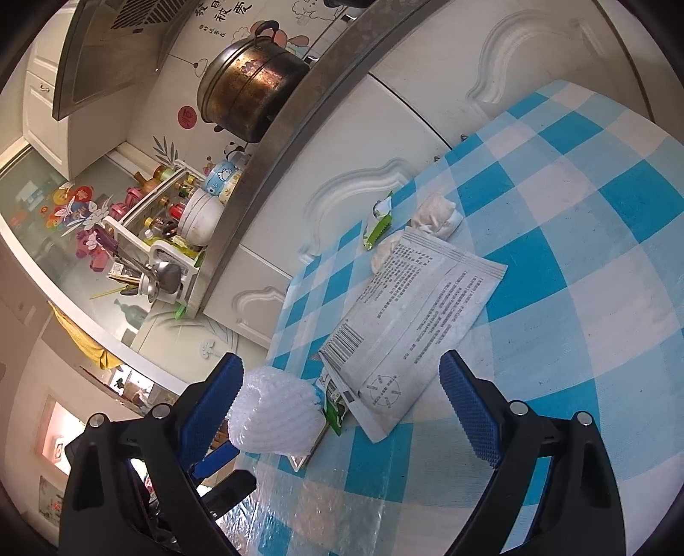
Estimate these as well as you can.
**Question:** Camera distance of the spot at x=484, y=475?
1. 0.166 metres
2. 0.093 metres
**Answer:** 2. 0.093 metres

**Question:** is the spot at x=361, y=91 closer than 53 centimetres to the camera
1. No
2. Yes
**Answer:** 2. Yes

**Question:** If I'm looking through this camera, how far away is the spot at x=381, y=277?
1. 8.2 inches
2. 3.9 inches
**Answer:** 1. 8.2 inches

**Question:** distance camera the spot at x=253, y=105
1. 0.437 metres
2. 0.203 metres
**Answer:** 1. 0.437 metres

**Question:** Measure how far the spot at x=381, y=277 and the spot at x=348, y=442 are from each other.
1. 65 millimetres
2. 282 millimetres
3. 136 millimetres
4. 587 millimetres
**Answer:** 3. 136 millimetres

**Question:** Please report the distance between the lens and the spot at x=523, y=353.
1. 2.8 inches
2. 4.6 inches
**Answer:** 2. 4.6 inches

